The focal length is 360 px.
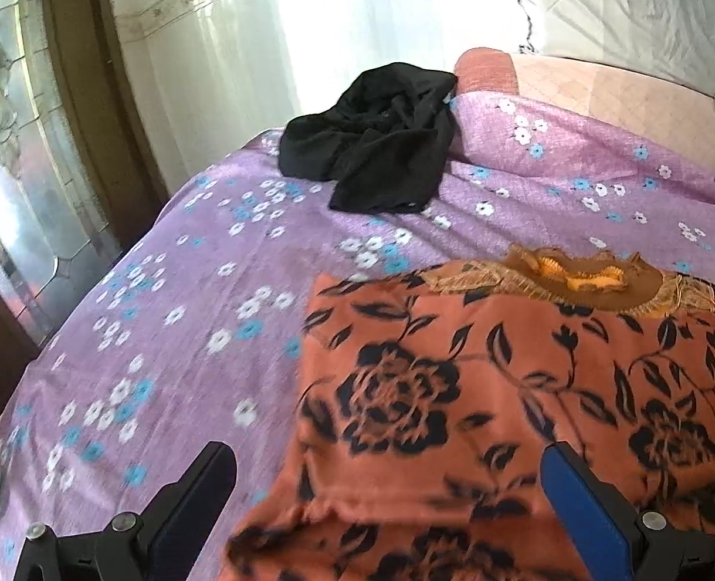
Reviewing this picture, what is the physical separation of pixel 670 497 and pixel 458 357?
154 millimetres

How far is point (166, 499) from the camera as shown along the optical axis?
7.0 cm

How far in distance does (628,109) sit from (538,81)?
157 millimetres

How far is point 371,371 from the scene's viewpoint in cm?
20.9

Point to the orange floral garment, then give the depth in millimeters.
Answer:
(505, 436), 170 millimeters

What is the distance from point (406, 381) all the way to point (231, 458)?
0.402 feet

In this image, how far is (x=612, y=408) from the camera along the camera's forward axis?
16.3 centimetres

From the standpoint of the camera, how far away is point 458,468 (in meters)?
0.156

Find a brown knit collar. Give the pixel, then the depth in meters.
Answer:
[581, 281], 0.269 meters

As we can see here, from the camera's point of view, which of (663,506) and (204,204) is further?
(204,204)

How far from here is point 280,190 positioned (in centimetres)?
53.2

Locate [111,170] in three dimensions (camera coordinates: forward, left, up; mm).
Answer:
(785, 676, 353)

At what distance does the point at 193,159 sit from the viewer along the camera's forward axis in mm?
1012

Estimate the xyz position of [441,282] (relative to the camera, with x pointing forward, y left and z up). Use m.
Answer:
(0.285, -0.067, 0.007)

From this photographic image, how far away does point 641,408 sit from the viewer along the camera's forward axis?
0.520 ft

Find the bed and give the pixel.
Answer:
(153,319)

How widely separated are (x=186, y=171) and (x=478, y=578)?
1.232 m

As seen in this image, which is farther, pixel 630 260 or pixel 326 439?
pixel 630 260

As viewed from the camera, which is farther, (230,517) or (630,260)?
(630,260)

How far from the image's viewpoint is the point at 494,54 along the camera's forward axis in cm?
52.3
